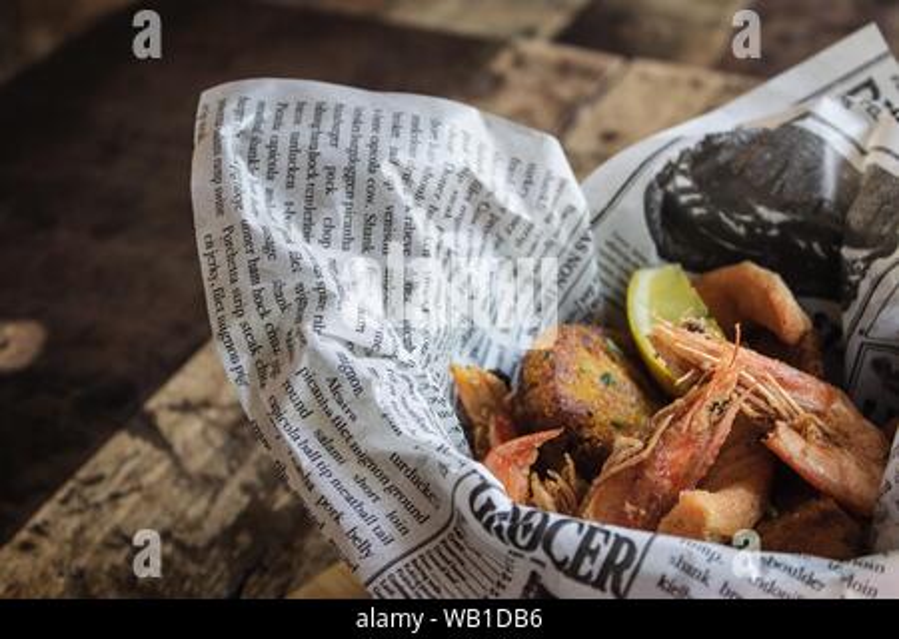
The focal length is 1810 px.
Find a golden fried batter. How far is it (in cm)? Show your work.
Position in the image: (584, 392)
Edge pixels: (532, 350), (644, 438)
Span in pixels = √((644 - 532)² + (438 - 350)²) = 142 px
True span ≈ 4.7 cm
Distance from the camera = focal length × true span / span in pixels = 1810 × 4.7 / 142 = 59.9 cm
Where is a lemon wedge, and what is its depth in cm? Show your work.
Position in the image: (662, 306)
Edge pixels: (662, 386), (664, 266)
Span in pixels = √((664 - 662)² + (386 - 266)²) = 120 px
True span ≈ 4.2 cm
Distance from the camera = focal length × true span / span in pixels = 1810 × 4.2 / 120 = 63.4 cm
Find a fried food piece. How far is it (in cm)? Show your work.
Position in the image: (794, 416)
Edge pixels: (662, 322), (880, 482)
Span in pixels = √((880 - 662)² + (482 - 322)²) = 270 px
True span ≈ 8.7 cm
Distance from the camera = focal length × true span / span in pixels = 1810 × 8.7 / 270 = 58.3 cm
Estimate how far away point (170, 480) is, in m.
0.691
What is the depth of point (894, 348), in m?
0.608
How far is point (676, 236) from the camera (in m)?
0.661
